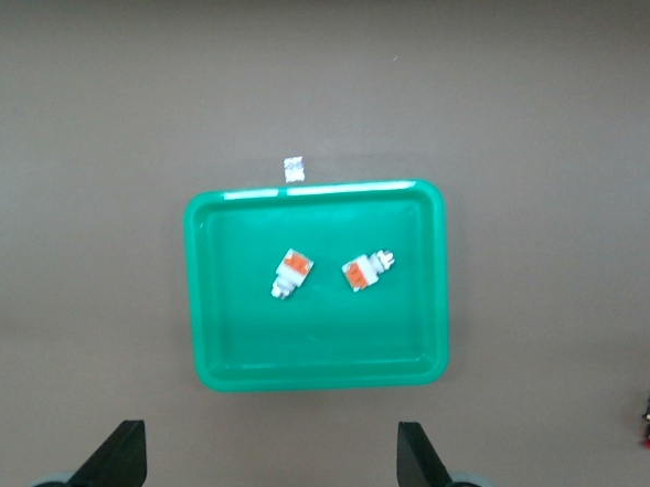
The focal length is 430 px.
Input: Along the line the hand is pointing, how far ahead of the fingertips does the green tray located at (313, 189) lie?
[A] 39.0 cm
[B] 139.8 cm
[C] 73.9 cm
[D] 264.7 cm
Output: [A] 39.0 cm
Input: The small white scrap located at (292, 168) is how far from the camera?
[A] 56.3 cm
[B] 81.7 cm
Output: [A] 56.3 cm
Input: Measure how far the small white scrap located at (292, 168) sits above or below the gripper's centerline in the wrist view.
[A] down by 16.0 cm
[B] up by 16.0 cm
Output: [B] up by 16.0 cm
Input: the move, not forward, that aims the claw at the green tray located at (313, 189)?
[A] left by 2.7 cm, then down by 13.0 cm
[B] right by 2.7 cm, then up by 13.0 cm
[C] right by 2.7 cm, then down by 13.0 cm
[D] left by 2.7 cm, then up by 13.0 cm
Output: [B] right by 2.7 cm, then up by 13.0 cm
